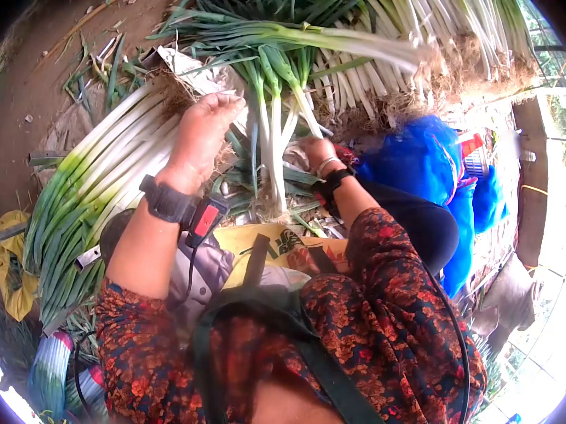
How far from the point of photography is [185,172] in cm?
21.4

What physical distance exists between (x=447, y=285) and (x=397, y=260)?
619mm

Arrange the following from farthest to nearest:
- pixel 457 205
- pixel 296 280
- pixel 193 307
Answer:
1. pixel 457 205
2. pixel 296 280
3. pixel 193 307

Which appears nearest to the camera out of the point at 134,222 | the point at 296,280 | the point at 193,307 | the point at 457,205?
the point at 134,222

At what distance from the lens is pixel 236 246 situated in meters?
0.467

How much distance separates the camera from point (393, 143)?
678 millimetres

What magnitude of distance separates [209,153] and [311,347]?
0.762ft

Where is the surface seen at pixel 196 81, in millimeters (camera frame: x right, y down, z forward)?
(-283, -432, 582)

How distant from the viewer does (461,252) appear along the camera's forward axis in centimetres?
58.4

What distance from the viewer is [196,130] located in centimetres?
20.9

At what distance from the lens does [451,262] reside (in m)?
0.610

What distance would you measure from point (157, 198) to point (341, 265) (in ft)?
1.199

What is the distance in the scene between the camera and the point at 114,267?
195mm

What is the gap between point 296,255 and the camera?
50.2 cm

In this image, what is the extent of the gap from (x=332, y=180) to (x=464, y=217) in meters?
0.576

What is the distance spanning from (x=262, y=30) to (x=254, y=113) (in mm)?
279

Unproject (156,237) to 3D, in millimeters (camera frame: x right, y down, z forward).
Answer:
(-142, 28, 214)

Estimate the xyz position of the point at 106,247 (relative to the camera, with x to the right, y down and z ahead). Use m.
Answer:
(-0.261, 0.050, 0.240)

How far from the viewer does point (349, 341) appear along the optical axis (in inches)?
7.35

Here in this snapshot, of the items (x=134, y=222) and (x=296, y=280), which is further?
(x=296, y=280)

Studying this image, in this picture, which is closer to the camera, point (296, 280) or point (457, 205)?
point (296, 280)

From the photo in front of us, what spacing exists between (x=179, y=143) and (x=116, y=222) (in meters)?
0.162

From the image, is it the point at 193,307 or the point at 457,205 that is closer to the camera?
the point at 193,307
